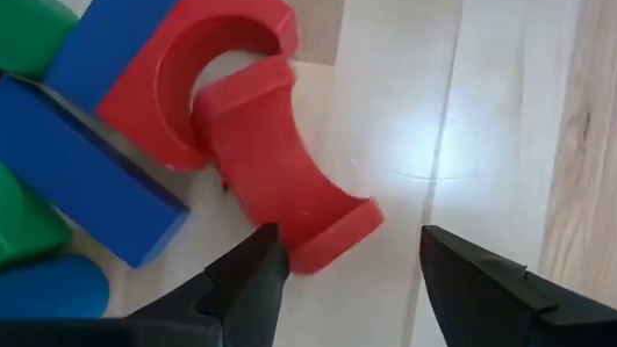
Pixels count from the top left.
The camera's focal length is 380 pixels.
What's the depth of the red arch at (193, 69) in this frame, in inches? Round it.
About 5 inches from the camera.
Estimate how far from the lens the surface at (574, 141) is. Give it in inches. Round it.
I'd say 5 inches.
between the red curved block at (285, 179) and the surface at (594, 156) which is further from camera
My answer is the surface at (594, 156).
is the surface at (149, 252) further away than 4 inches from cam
yes
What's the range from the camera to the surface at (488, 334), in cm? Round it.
I'd estimate 7 centimeters.
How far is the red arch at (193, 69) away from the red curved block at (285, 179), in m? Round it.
~0.05 meters
